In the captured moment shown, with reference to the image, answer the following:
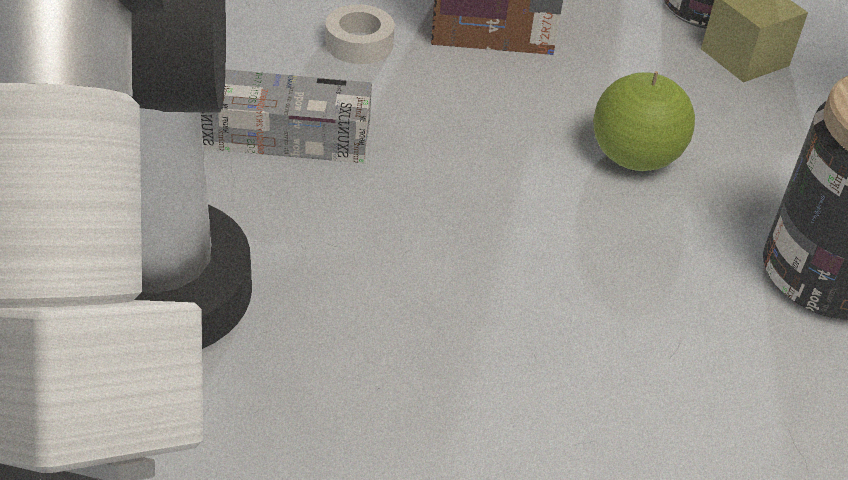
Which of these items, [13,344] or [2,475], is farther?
[2,475]

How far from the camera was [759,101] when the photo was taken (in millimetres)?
884

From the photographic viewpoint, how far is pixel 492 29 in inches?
35.20

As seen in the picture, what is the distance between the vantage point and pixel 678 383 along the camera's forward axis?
677mm

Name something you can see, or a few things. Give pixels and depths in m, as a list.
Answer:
- block (753, 35): 0.874 m

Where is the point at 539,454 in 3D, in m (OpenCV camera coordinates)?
(0.063, 0.117, 0.634)

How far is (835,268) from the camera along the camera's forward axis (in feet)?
2.268

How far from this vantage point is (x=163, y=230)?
622 mm

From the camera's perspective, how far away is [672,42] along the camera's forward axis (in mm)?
933

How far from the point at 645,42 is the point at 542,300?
30.8 cm

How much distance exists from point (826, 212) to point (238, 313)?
348 millimetres

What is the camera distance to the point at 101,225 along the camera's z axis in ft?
1.221

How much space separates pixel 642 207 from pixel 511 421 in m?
0.210

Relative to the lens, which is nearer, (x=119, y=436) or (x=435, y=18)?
(x=119, y=436)

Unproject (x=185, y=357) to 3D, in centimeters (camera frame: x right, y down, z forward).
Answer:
(-7.7, 3.8, 37.2)

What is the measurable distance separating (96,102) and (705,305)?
0.459 meters

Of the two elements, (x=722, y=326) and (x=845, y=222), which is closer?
(x=845, y=222)

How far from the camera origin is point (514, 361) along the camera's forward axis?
68.1 centimetres
